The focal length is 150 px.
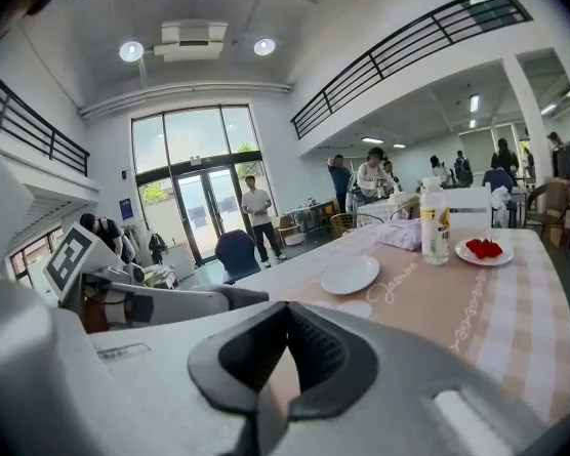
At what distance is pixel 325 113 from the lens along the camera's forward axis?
3.315 metres

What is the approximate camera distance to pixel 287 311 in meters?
0.097

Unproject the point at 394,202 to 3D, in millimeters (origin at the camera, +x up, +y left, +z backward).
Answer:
(283, -1229, -1510)

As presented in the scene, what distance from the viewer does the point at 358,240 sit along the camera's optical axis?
0.558 meters

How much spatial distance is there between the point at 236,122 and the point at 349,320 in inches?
200.10

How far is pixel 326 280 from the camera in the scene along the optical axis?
0.338 m

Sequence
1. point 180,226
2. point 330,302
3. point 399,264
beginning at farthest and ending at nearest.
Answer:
point 180,226 → point 399,264 → point 330,302

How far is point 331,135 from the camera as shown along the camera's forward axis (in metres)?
3.352

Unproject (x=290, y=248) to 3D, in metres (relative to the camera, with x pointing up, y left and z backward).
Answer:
(-0.440, -0.120, -3.290)

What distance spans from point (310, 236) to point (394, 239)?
3136 millimetres

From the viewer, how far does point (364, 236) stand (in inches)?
22.94

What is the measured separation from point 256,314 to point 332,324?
4.4cm

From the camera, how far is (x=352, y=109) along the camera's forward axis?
2.647 meters

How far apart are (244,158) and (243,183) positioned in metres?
0.730

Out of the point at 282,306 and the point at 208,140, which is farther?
the point at 208,140

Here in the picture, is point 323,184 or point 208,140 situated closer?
point 208,140

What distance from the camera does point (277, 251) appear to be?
2.836 meters

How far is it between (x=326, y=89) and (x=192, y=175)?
401.0 cm

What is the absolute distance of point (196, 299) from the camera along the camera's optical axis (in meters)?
0.101

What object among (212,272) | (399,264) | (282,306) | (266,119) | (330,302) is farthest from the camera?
(266,119)

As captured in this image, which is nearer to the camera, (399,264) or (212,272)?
(399,264)

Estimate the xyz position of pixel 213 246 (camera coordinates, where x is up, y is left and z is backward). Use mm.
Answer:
(-483, 1840, -3799)

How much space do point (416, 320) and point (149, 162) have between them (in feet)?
16.090
